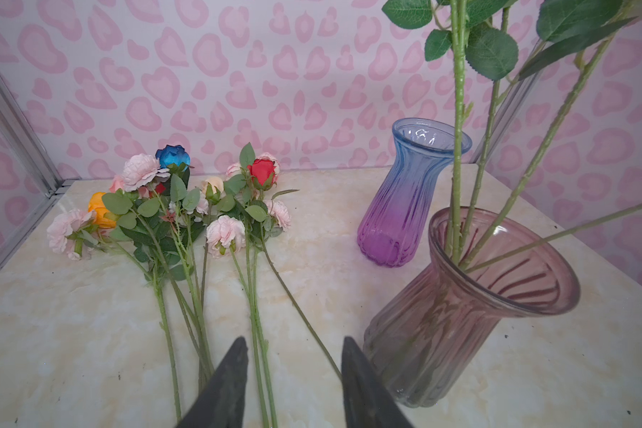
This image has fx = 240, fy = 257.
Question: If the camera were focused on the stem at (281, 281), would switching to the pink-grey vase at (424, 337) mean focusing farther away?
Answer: No.

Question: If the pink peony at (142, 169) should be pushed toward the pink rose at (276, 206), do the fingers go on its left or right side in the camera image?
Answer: Left.

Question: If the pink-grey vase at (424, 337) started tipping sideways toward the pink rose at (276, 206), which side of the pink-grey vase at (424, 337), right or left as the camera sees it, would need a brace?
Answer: Left.

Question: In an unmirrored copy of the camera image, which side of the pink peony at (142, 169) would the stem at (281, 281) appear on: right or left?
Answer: Right.

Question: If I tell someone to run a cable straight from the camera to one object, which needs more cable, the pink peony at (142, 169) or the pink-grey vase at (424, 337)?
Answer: The pink peony.

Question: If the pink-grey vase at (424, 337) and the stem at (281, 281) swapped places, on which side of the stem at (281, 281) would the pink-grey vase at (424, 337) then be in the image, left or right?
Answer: Left.

